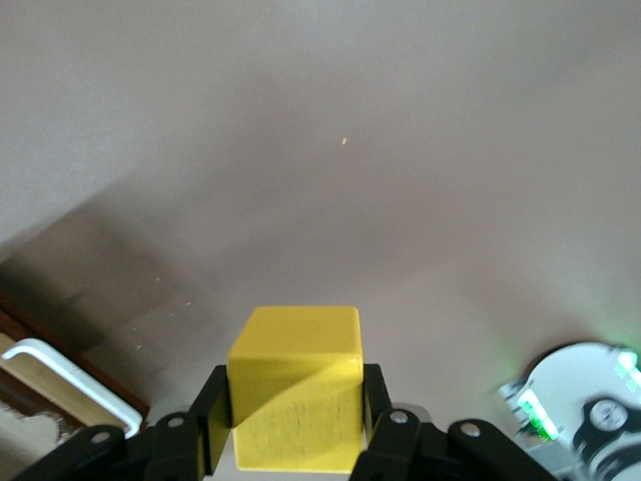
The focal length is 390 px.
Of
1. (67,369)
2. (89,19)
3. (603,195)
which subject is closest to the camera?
(89,19)

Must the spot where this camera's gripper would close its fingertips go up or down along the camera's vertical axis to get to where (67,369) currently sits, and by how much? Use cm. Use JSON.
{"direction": "down", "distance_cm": 7.7}

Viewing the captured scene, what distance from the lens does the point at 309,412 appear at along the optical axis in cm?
13.8

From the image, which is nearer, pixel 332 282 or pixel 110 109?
pixel 110 109

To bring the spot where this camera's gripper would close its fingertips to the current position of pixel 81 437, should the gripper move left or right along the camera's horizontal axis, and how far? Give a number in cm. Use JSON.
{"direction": "left", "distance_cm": 5.6}

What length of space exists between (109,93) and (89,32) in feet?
0.189

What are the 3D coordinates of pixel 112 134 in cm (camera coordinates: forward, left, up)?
(43.2, 23.6, 12.0)

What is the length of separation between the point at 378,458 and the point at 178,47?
1.381 ft

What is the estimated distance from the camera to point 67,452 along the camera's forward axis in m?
0.100

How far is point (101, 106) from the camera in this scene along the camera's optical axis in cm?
41.6

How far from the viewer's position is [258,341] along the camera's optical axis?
14.7 cm

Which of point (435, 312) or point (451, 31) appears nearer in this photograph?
point (451, 31)

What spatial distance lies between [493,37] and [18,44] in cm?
47.9

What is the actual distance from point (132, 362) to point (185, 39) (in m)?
0.475

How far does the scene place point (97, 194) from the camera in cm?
46.6

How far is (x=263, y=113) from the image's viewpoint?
0.425 metres

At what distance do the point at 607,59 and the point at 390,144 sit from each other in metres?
0.241

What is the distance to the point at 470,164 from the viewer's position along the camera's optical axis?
0.459 m

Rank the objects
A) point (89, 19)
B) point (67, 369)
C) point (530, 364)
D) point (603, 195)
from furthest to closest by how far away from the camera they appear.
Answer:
point (530, 364), point (603, 195), point (67, 369), point (89, 19)

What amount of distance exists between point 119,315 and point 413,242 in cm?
42.7

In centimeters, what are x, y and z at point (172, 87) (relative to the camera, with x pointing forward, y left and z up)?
(40.9, 16.0, 16.4)

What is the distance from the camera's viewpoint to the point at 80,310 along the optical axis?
55.0cm

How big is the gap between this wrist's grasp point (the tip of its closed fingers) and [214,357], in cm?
48.0

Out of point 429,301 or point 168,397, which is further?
point 168,397

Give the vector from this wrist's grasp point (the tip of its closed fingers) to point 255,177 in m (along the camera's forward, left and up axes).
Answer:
(0.297, 0.069, 0.136)

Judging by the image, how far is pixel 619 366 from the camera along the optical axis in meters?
0.595

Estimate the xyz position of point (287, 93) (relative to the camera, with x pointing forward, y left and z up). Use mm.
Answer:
(416, 38, 160)
